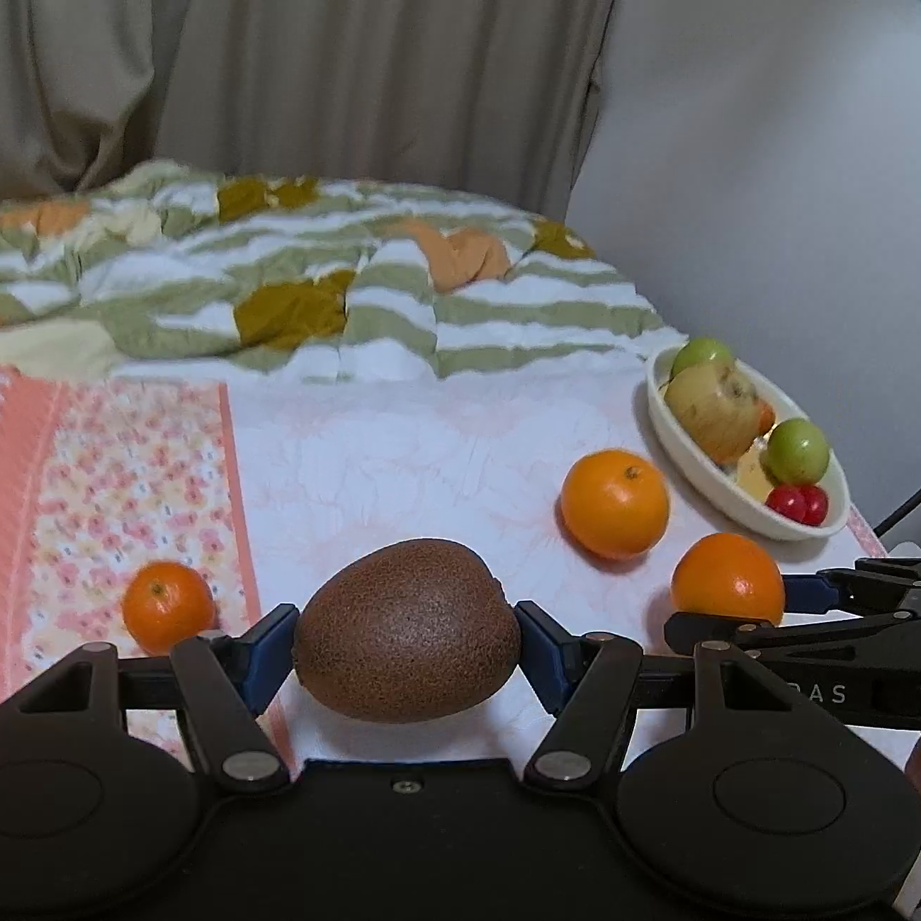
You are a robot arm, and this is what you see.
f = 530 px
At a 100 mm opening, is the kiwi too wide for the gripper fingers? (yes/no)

no

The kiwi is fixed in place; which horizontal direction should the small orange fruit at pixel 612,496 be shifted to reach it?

left

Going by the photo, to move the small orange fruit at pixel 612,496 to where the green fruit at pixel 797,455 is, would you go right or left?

right

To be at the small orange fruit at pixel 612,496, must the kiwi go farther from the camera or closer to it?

farther

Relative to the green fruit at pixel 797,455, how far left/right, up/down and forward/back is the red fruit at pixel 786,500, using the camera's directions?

left by 30 mm, then down by 32 mm, then back by 19 mm

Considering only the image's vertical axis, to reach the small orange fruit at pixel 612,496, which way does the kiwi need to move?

up

